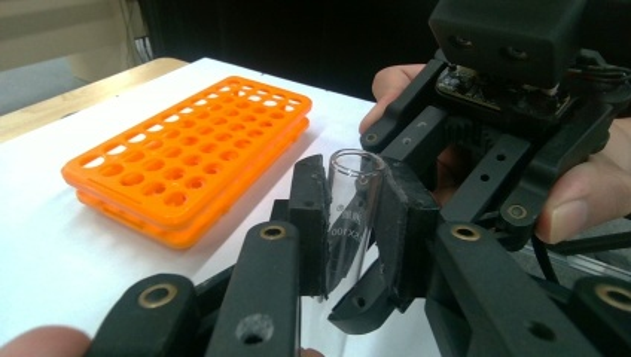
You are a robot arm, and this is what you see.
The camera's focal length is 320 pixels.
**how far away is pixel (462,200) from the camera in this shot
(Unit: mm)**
108 millimetres

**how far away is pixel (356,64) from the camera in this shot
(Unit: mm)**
1090 millimetres

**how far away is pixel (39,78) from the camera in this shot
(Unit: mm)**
1867 millimetres

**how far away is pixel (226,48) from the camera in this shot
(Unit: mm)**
1328 millimetres

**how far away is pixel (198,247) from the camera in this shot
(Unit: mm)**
272 millimetres

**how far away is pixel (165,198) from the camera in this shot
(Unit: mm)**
246 millimetres

